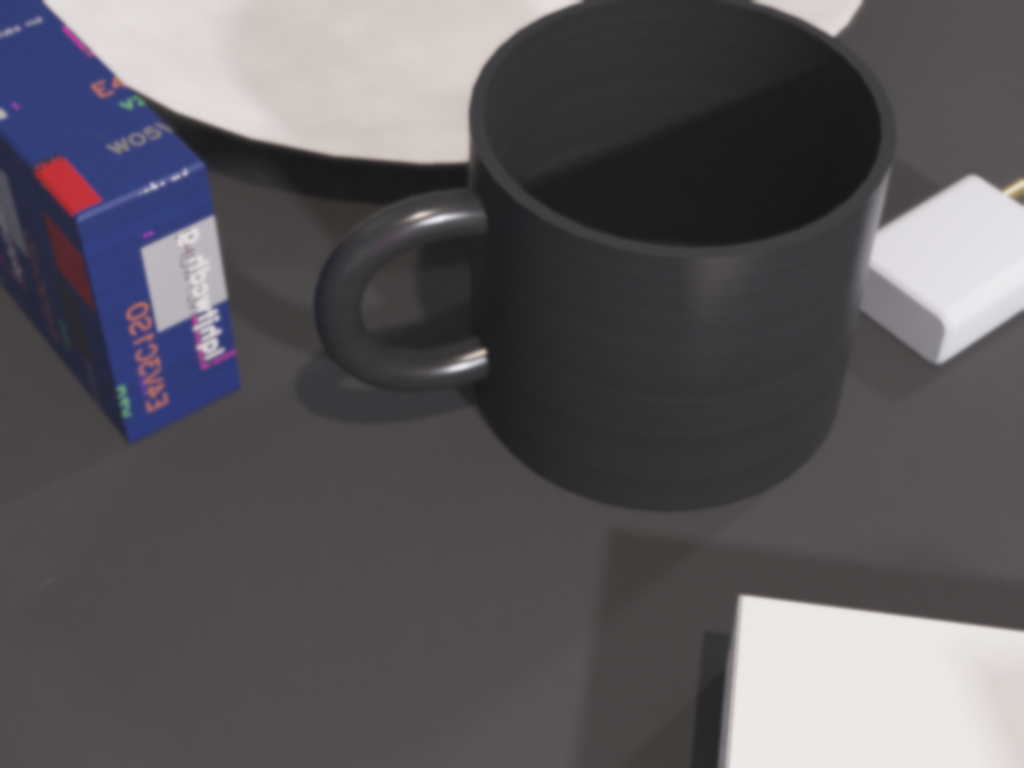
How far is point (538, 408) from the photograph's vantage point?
37.2 centimetres

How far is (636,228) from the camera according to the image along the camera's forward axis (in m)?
0.433

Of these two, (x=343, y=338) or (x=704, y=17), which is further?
(x=704, y=17)

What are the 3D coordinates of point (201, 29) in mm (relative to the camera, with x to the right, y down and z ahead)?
(-88, -101, 488)

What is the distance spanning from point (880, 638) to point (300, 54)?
250 millimetres

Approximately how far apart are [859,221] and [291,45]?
0.691 ft

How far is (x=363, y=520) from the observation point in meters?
0.379

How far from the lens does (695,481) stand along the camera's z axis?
37.4cm

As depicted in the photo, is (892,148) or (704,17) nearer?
(892,148)

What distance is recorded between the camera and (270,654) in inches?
13.99

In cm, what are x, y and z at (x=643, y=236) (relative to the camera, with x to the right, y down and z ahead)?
(3.3, -3.7, 43.5)

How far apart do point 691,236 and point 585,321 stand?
0.319 feet

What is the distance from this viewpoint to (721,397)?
13.98 inches

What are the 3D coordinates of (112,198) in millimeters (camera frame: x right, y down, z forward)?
(-80, -37, 347)

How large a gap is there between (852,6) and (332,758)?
25.6cm

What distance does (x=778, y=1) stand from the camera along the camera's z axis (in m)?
0.489

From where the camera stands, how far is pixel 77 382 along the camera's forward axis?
1.335 feet

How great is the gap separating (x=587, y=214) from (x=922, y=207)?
8.3 cm

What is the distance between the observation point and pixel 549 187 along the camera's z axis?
412 millimetres

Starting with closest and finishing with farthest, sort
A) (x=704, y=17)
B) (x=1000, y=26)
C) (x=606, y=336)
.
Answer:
(x=606, y=336) < (x=704, y=17) < (x=1000, y=26)

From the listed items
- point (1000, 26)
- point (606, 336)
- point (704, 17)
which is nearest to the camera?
point (606, 336)

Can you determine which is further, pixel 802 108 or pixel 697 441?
pixel 802 108

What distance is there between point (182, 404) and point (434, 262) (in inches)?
3.05
